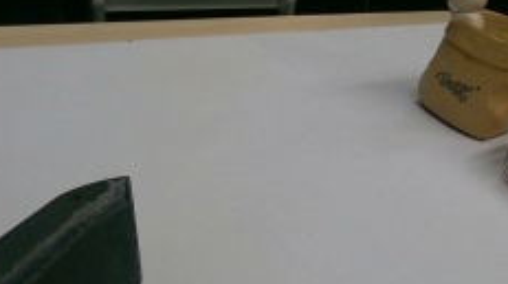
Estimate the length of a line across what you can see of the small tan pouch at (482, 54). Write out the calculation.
Physical size: about 10.3 cm
Endpoints: (449, 127), (502, 13)
Apparent size = sqrt((502 - 449)^2 + (127 - 13)^2) = 126 px
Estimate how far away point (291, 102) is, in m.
0.35
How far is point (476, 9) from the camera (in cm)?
34.1
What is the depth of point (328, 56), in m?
0.45
